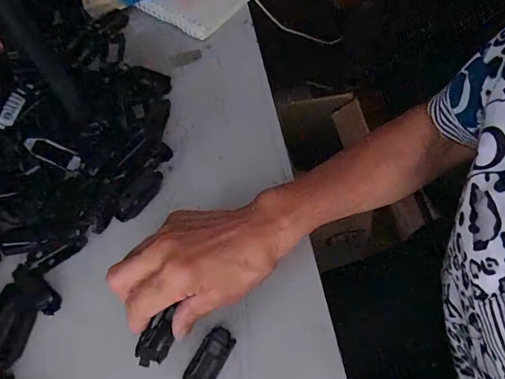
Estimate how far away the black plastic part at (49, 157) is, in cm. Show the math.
Endpoints: (24, 141), (82, 167)
Real size ≈ 5.6 cm
Size in the image = √((82 − 24)² + (167 − 141)²) = 64 px
Focal length ≈ 410 px
Distance = focal length × real size / size in the image = 410 × 5.6 / 64 = 35.9 cm
